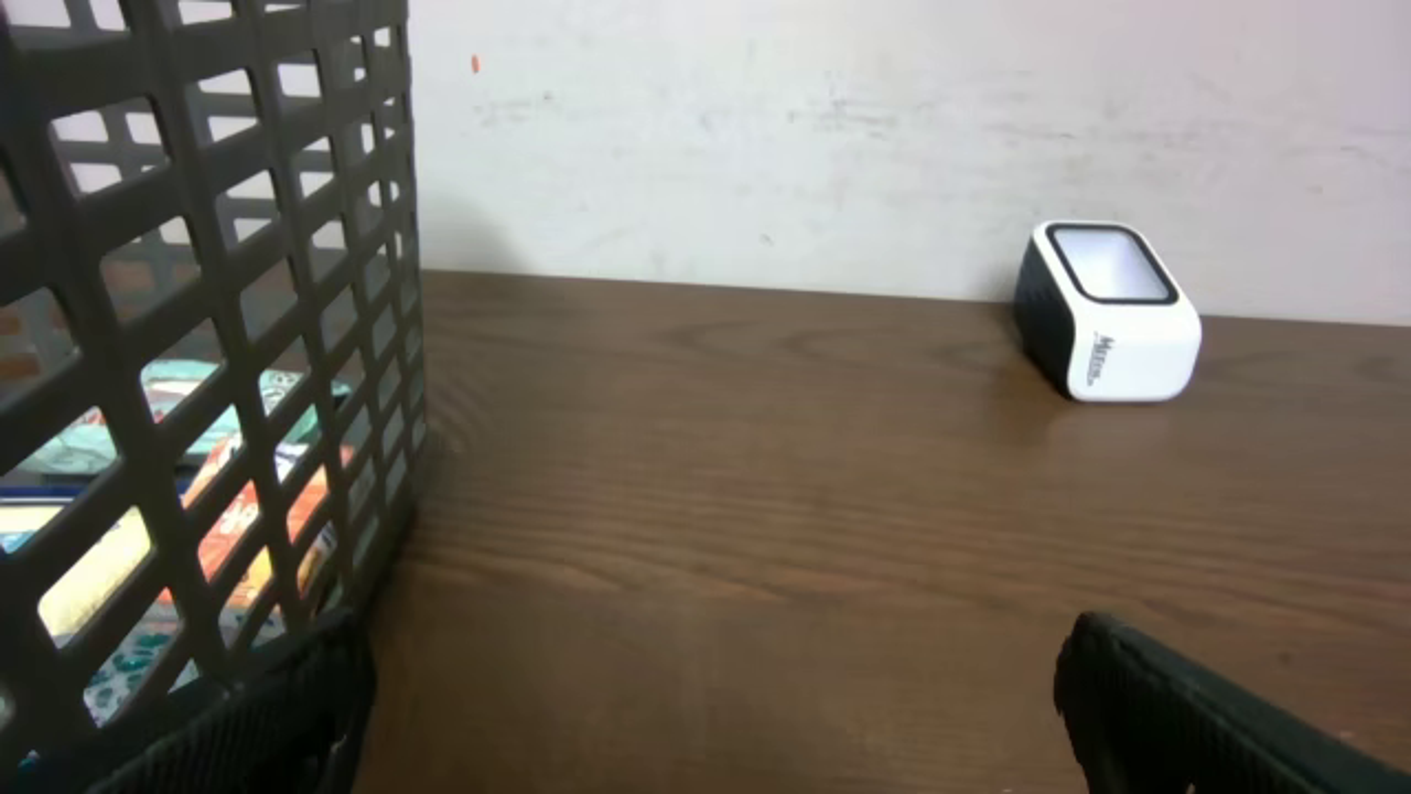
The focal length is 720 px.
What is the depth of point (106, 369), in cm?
12.9
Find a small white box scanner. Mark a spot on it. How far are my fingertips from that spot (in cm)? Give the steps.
Where the fingertips would meet: at (707, 652), depth ~ 9.5 cm
Small white box scanner: at (1105, 312), depth ~ 45.0 cm
Ahead = object depth - fingertip depth = 45.0 - 9.5 = 35.5 cm
Right of the fingertips ~ 24.8 cm
Down from the fingertips ~ -8.9 cm
Total distance = sqrt(ahead**2 + right**2 + down**2) = sqrt(35.5**2 + 24.8**2 + (-8.9)**2) = 44.2 cm
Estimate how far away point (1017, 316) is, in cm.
56.4
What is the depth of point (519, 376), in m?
0.484
